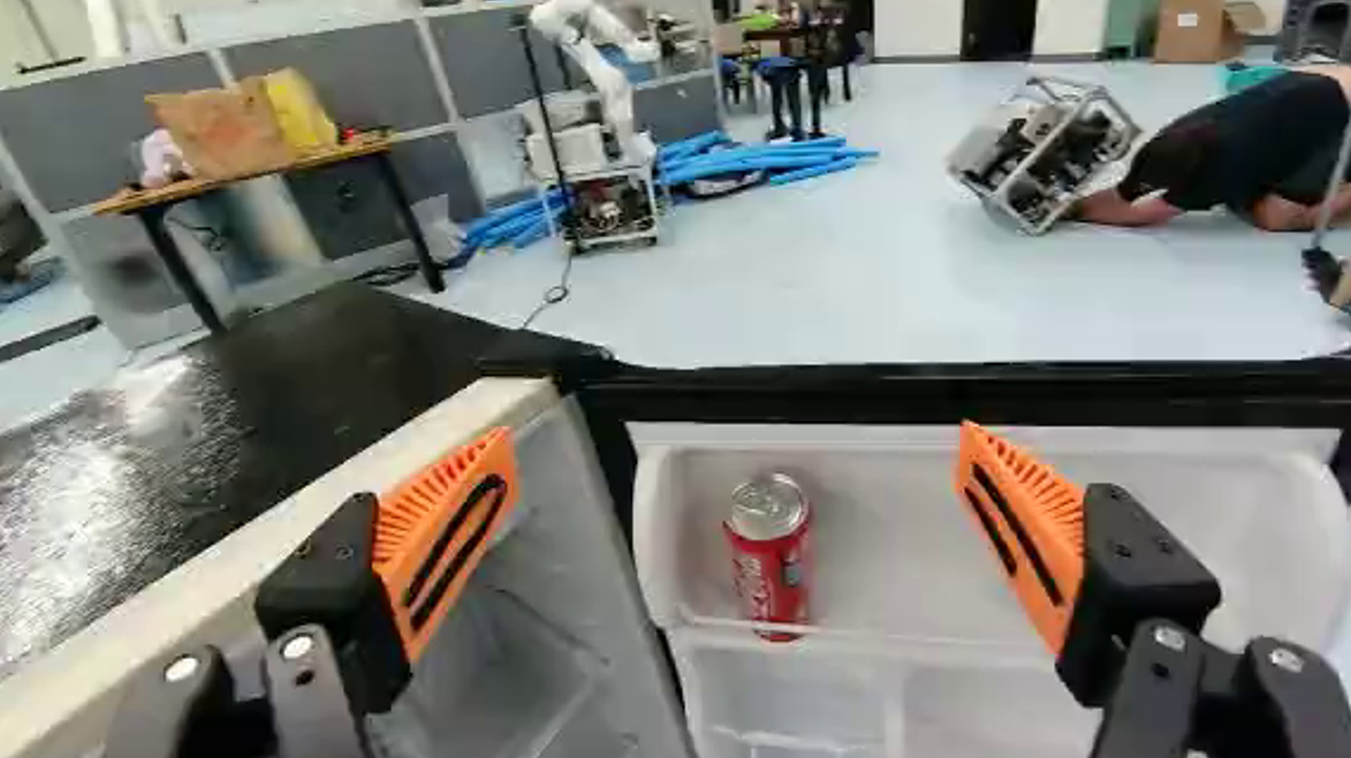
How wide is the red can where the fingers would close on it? 4.5 cm
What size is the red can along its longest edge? 9.8 cm
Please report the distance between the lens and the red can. 34.5 cm
